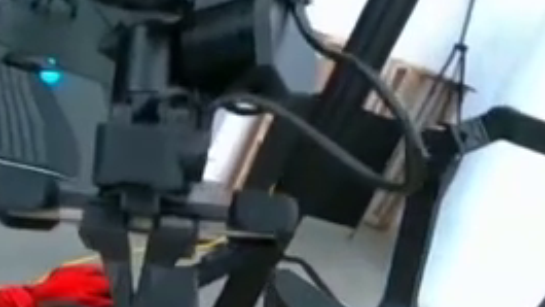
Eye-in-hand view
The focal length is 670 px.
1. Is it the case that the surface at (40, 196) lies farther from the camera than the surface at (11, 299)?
No.
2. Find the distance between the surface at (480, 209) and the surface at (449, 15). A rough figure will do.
1021 mm.
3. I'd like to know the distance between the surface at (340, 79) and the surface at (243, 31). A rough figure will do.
299 mm.
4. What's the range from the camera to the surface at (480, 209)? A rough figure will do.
3393 mm.
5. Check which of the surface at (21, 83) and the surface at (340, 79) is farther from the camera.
The surface at (21, 83).
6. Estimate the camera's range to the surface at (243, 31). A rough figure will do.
393 mm.
